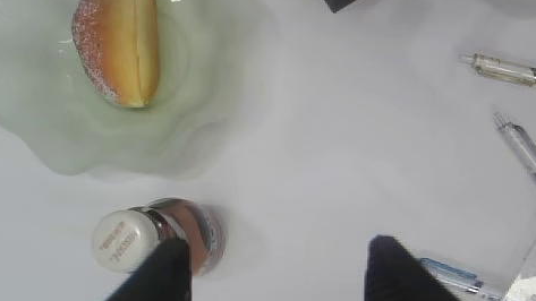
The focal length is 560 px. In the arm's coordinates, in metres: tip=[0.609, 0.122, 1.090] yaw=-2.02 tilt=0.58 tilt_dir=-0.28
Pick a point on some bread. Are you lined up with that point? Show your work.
Bread: at (116, 16)
Going straight down, the gripper lands at: (316, 254)
Gap right in the image ≈ -0.150 m
Gap up in the image ≈ 0.177 m
Image right, in the arm's axes = (cos(yaw), sin(yaw)) = (cos(-2.02), sin(-2.02)) = (-0.434, -0.901)
Image up, in the arm's axes = (-sin(yaw), cos(yaw)) = (0.901, -0.434)
Move = gap right * image right + gap up * image up = -0.150 * (-0.434, -0.901) + 0.177 * (0.901, -0.434) = (0.225, 0.058) m
Goal = tip + move = (0.609, 0.122) + (0.225, 0.058) = (0.834, 0.180) m
Distance to move = sqrt(0.225^2 + 0.058^2) = 0.232 m
Lined up (within 0.02 m)? 0.232 >= 0.02, so no
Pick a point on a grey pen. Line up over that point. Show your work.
Grey pen: at (513, 132)
Going straight down, the gripper lands at: (316, 254)
Gap right in the image ≈ 0.150 m
Gap up in the image ≈ 0.094 m
Image right, in the arm's axes = (cos(yaw), sin(yaw)) = (cos(-2.02), sin(-2.02)) = (-0.434, -0.901)
Image up, in the arm's axes = (-sin(yaw), cos(yaw)) = (0.901, -0.434)
Move = gap right * image right + gap up * image up = 0.150 * (-0.434, -0.901) + 0.094 * (0.901, -0.434) = (0.020, -0.176) m
Goal = tip + move = (0.609, 0.122) + (0.020, -0.176) = (0.629, -0.054) m
Distance to move = sqrt(0.020^2 + (-0.176)^2) = 0.177 m
Lined up before the move (within 0.02 m)? 0.177 >= 0.02, so no
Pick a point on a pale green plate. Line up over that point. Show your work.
Pale green plate: at (41, 93)
Going straight down, the gripper lands at: (316, 254)
Gap right in the image ≈ -0.224 m
Gap up in the image ≈ 0.127 m
Image right, in the arm's axes = (cos(yaw), sin(yaw)) = (cos(-2.02), sin(-2.02)) = (-0.434, -0.901)
Image up, in the arm's axes = (-sin(yaw), cos(yaw)) = (0.901, -0.434)
Move = gap right * image right + gap up * image up = -0.224 * (-0.434, -0.901) + 0.127 * (0.901, -0.434) = (0.212, 0.147) m
Goal = tip + move = (0.609, 0.122) + (0.212, 0.147) = (0.821, 0.269) m
Distance to move = sqrt(0.212^2 + 0.147^2) = 0.258 m
Lined up before the move (within 0.02 m)? 0.258 >= 0.02, so no
